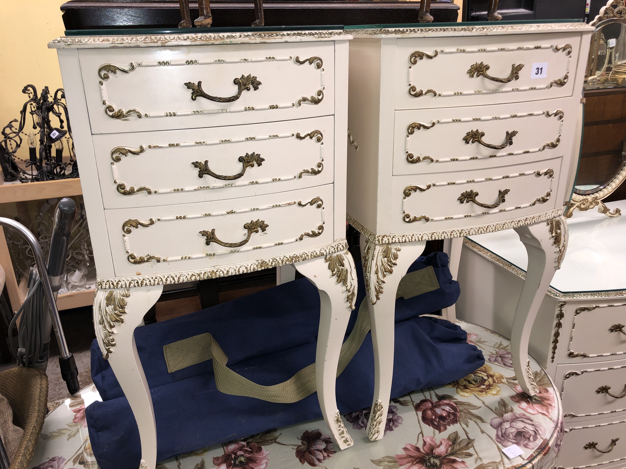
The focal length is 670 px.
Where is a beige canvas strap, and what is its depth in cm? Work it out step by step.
Position in the image: (302, 377)
Edges: (168, 371), (437, 287)
Apparent size = √((437 − 168)² + (371 − 287)²) = 282 px
Physical size ≈ 50.1 cm
Distance = focal length × physical size / apparent size = 670 × 50.1 / 282 = 119.0 cm
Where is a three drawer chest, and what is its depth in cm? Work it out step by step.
Position in the image: (462, 157)
Edges: (378, 438), (494, 25)
Apparent size = √((494 − 378)² + (438 − 25)²) = 429 px
Physical size ≈ 65.8 cm
Distance = focal length × physical size / apparent size = 670 × 65.8 / 429 = 102.8 cm
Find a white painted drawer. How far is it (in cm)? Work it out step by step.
Position in the image: (221, 79)
Edges: (86, 90), (334, 79)
Apparent size = √((334 − 86)² + (90 − 79)²) = 248 px
Physical size ≈ 32.3 cm
Distance = focal length × physical size / apparent size = 670 × 32.3 / 248 = 87.3 cm
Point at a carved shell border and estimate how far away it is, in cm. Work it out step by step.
Position in the image: (221, 269)
Edges: (96, 287), (347, 246)
Apparent size = √((347 − 96)² + (287 − 246)²) = 254 px
Physical size ≈ 36.4 cm
Distance = focal length × physical size / apparent size = 670 × 36.4 / 254 = 96.0 cm
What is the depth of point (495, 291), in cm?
146.8
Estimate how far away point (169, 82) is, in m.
0.853
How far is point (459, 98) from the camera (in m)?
0.976
